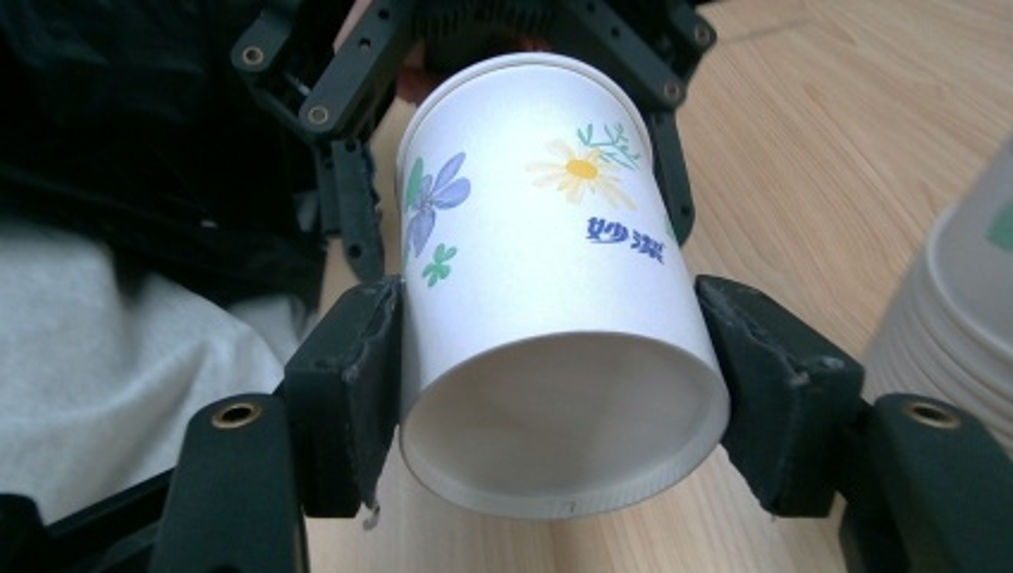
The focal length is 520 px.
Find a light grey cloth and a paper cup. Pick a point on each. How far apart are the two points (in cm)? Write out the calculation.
Light grey cloth: pixel (125, 352), depth ≈ 24.8 cm
Paper cup: pixel (565, 399), depth ≈ 7.5 cm
Gap across the image ≈ 19.2 cm
Depth gap = 24.8 − 7.5 = 17.3 cm
Total distance = √(gap across the image² + depth gap²) = √(19.2² + 17.3²) = 25.8 cm
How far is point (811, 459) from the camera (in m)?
0.070
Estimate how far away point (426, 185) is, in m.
0.093
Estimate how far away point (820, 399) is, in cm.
6.6
